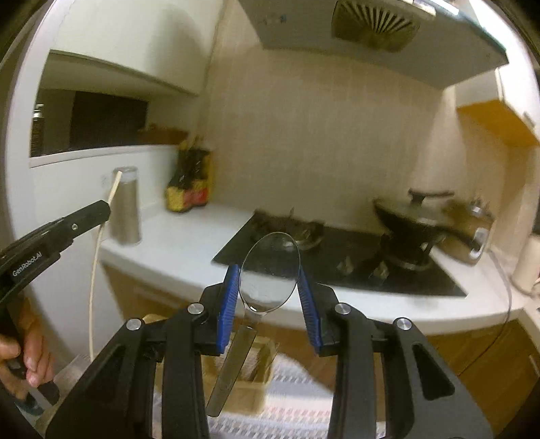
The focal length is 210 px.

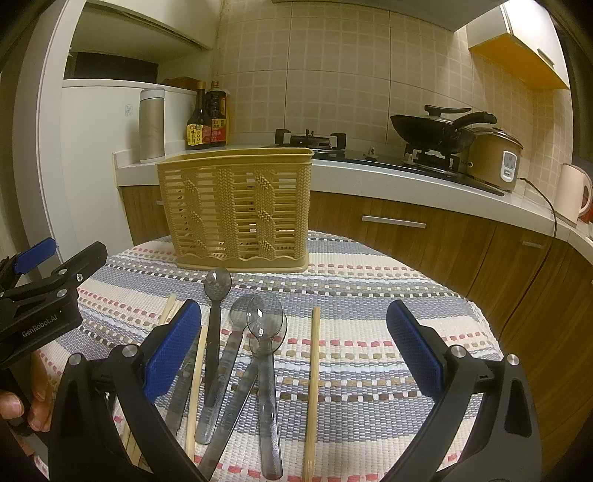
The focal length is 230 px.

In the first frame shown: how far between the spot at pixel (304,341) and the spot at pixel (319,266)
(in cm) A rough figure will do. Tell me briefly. Roughly 19 cm in a straight line.
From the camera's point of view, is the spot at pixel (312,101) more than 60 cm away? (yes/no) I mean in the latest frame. Yes.
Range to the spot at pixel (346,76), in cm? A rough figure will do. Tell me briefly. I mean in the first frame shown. The depth is 68 cm.
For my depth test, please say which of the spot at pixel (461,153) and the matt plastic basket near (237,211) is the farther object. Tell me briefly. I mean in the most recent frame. The spot at pixel (461,153) sits farther back.
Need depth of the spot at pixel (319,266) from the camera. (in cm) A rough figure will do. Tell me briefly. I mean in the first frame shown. Close to 49 cm.
